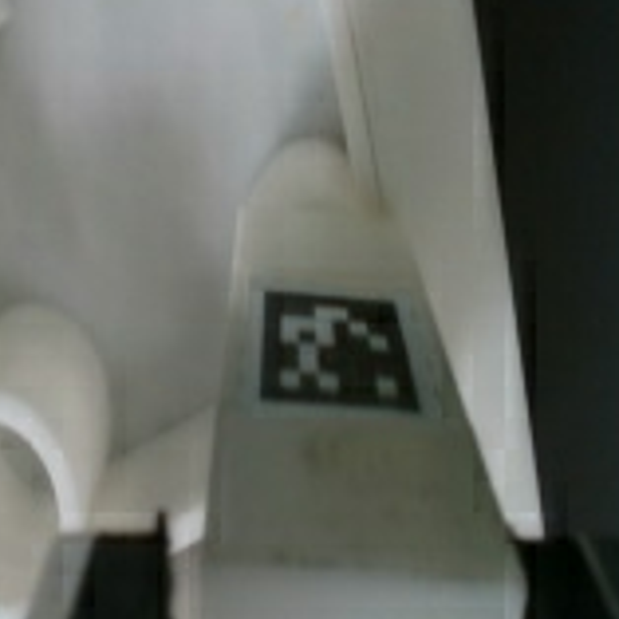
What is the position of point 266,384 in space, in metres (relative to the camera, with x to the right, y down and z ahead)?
(-0.006, 0.006, 0.082)

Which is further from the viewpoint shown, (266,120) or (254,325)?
(266,120)

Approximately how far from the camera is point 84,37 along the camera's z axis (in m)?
0.134

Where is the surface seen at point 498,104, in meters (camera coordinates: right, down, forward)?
(0.043, -0.026, 0.143)

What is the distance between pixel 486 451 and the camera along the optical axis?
0.422 feet

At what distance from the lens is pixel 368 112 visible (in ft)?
0.374

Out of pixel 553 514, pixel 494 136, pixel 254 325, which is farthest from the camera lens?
pixel 553 514

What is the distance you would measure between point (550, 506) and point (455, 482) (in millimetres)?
112

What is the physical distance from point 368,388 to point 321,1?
0.227 ft

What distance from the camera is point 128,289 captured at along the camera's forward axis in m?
0.148

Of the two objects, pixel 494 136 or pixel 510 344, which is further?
pixel 494 136

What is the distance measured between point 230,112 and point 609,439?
0.352 ft

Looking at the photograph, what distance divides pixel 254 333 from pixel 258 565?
0.033m

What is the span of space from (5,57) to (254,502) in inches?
4.01

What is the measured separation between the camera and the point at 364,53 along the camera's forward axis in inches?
4.38

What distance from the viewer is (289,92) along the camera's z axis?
0.458 ft

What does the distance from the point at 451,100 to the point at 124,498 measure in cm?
8.9

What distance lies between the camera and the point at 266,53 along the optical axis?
0.451 feet

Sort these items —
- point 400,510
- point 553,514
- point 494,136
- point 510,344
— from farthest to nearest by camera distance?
point 553,514, point 494,136, point 510,344, point 400,510

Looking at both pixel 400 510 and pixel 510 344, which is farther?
pixel 510 344

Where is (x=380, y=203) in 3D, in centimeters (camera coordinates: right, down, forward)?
(1.3, -1.1, 11.7)

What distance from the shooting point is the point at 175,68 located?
0.137m

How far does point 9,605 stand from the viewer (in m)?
0.136
